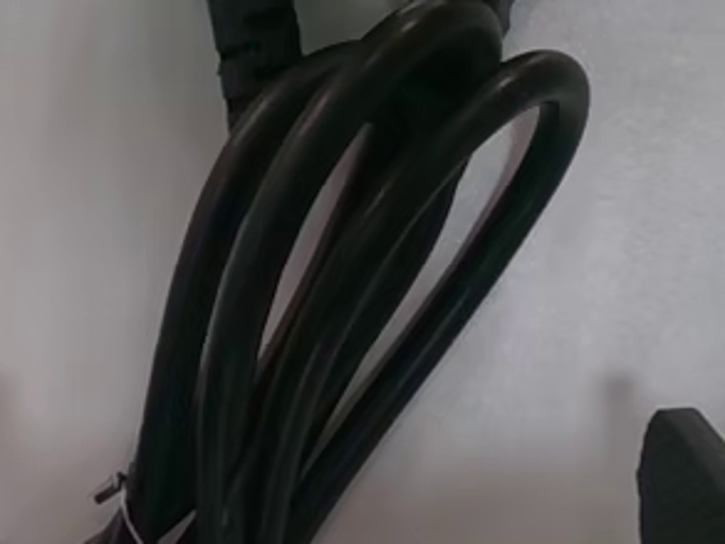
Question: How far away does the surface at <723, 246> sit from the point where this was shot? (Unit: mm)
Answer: 176 millimeters

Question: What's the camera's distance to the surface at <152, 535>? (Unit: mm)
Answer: 146 millimeters

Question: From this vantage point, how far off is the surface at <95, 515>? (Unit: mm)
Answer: 176 millimeters

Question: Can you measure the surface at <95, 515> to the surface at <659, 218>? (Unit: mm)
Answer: 103 millimeters

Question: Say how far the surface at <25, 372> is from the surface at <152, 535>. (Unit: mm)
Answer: 43 millimeters

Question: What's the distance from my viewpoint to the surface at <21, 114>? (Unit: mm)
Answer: 171 millimeters

